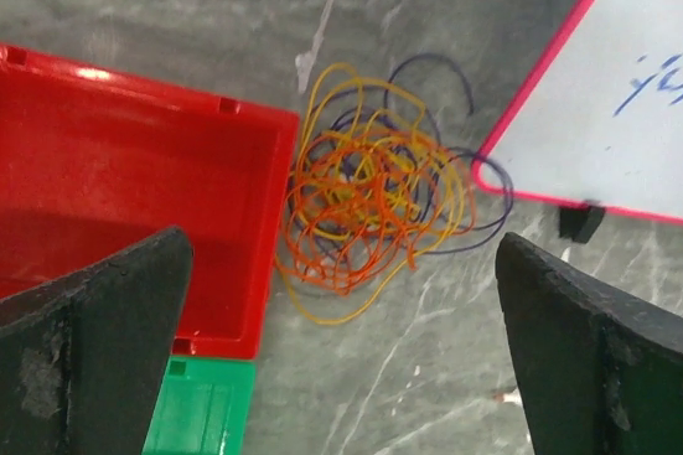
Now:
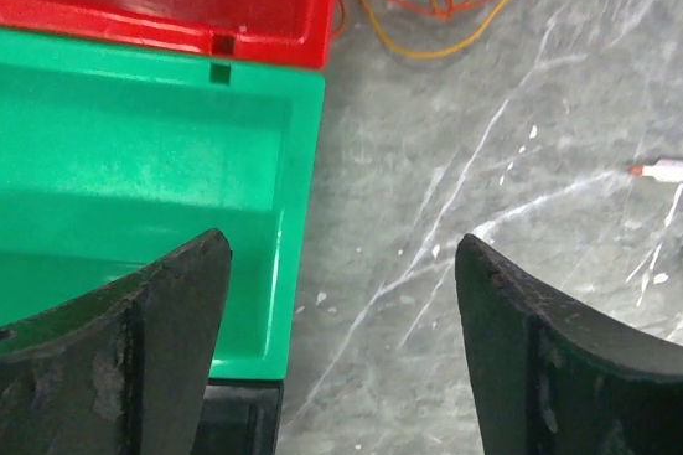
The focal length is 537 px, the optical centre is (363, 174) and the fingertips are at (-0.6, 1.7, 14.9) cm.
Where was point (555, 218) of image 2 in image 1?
[439, 442]
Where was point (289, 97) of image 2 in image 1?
[228, 382]
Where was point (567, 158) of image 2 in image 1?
[444, 390]
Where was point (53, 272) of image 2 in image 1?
out of view
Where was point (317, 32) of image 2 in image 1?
[252, 332]
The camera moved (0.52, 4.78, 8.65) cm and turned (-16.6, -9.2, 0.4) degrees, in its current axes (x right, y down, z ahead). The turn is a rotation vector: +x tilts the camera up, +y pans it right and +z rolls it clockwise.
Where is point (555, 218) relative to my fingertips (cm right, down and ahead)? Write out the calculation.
Same point in image 1: (439, 442)
Lens distortion: small
With the camera's turn undone = (439, 442) rotated by (16.6, 9.2, -0.4) degrees = (520, 273)
Parallax in y = 273 - 218 = 55 px
Pixels from centre = 273 - 174 = 99 px
Depth = (focal length × move down - pixels from centre × move ahead) / parallax = (537 × 4.78 - 99 × 8.65) / 55 = (2566.86 - 856.35) / 55 = 1710.51 / 55 = 31.1 cm
Right of the camera = (x - centre x) × depth / focal length = (555 - 363) × 31.1 / 537 = 11.1 cm
Down from the camera = (y - centre y) × depth / focal length = (218 - 174) × 31.1 / 537 = 2.5 cm
Offset = (right, down, depth) - fingertips = (11.1, 2.5, 31.1) - (-0.6, 1.7, 14.9) = (11.7, 0.8, 16.2) cm
Between the fingers? no
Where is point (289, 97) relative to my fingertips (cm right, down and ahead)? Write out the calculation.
Same point in image 1: (228, 382)
Lens distortion: small
With the camera's turn undone = (228, 382) rotated by (16.6, 9.2, -0.4) degrees = (324, 214)
Parallax in y = 214 - 97 = 117 px
Pixels from centre = 214 - 174 = 40 px
Depth = (focal length × move down - pixels from centre × move ahead) / parallax = (537 × 4.78 - 40 × 8.65) / 117 = (2566.86 - 346) / 117 = 2220.86 / 117 = 19.0 cm
Right of the camera = (x - centre x) × depth / focal length = (289 - 363) × 19.0 / 537 = -2.6 cm
Down from the camera = (y - centre y) × depth / focal length = (97 - 174) × 19.0 / 537 = -2.7 cm
Offset = (right, down, depth) - fingertips = (-2.6, -2.7, 19.0) - (-0.6, 1.7, 14.9) = (-2.0, -4.4, 4.1) cm
Between the fingers? no
